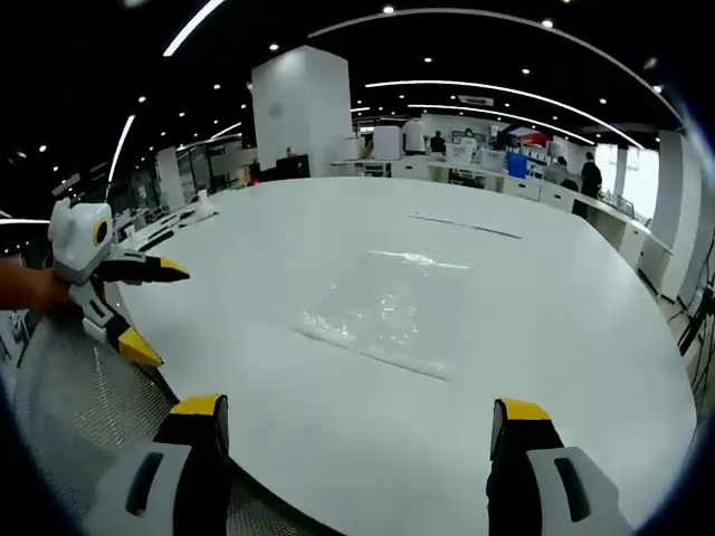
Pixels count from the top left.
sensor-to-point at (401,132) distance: 2172 millimetres
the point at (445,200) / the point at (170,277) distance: 768 millimetres
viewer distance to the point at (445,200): 714 millimetres
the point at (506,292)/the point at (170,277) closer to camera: the point at (170,277)
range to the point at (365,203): 681 millimetres
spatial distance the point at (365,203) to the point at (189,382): 637 millimetres
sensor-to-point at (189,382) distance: 188 millimetres
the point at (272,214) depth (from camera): 666 millimetres
